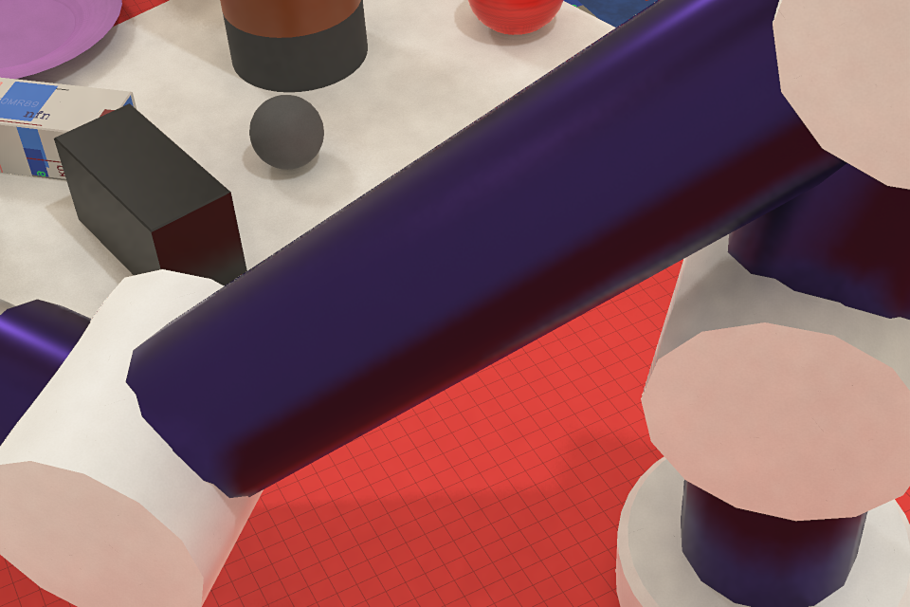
Prompt: depth of the ball seen at (x=286, y=132)
A rough figure will do.
Response: 79 cm.

Prompt: Would you say pixel (x=664, y=397) sits under 80 cm away from the camera? (yes/no)
Response: Yes.

Prompt: which is deeper the box seen at (x=150, y=198) or pixel (x=704, y=539)
Response: The box seen at (x=150, y=198).

